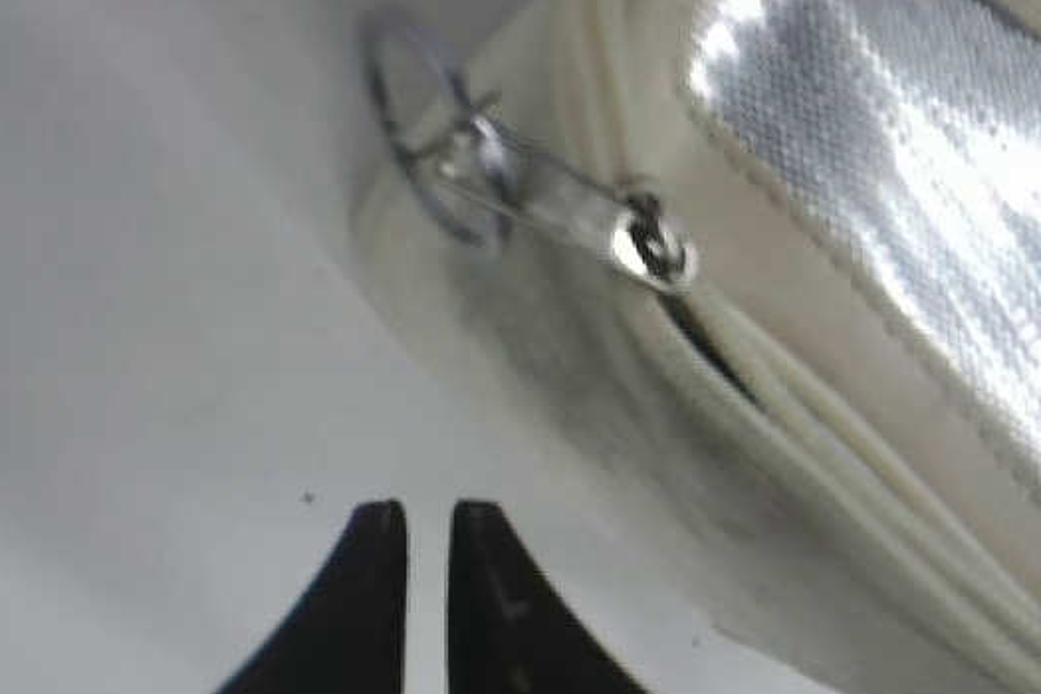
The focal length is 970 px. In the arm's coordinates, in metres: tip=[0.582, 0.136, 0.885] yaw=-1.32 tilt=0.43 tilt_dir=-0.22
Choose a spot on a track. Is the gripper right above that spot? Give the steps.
Track: pixel (704, 342)
Where the gripper would land: (320, 466)
Gap right in the picture: about 0.026 m
Gap up in the picture: about 0.033 m
Picture right, in the arm's axes = (cos(yaw), sin(yaw)) = (cos(-1.32), sin(-1.32)) = (0.248, -0.969)
Picture up, in the arm's axes = (-sin(yaw), cos(yaw)) = (0.969, 0.248)
Move = gap right * picture right + gap up * picture up = 0.026 * (0.248, -0.969) + 0.033 * (0.969, 0.248) = (0.038, -0.017) m
Target = tip + move = (0.582, 0.136) + (0.038, -0.017) = (0.620, 0.119) m
Length of the move = sqrt(0.038^2 + (-0.017)^2) = 0.042 m
Lined up (within 0.02 m)? 0.042 >= 0.02, so no
